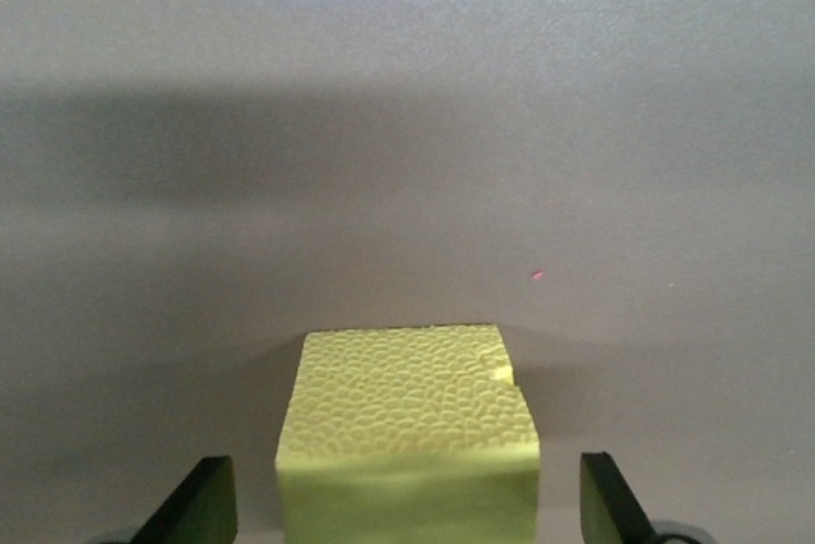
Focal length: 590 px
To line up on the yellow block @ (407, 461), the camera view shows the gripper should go up.
